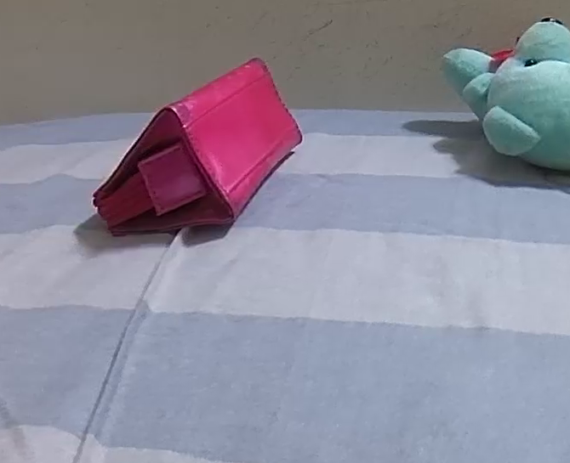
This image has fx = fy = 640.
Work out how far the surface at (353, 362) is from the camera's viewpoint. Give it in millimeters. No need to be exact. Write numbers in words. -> one hundred ninety-two millimetres
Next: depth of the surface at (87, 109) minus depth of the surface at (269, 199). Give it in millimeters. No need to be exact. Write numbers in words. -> one hundred fifty-eight millimetres
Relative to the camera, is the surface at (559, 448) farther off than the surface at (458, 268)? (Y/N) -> N
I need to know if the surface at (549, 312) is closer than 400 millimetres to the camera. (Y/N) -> Y
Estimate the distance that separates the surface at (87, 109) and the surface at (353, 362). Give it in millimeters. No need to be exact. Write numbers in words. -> three hundred forty-three millimetres
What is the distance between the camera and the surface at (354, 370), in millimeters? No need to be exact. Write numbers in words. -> one hundred eighty-nine millimetres
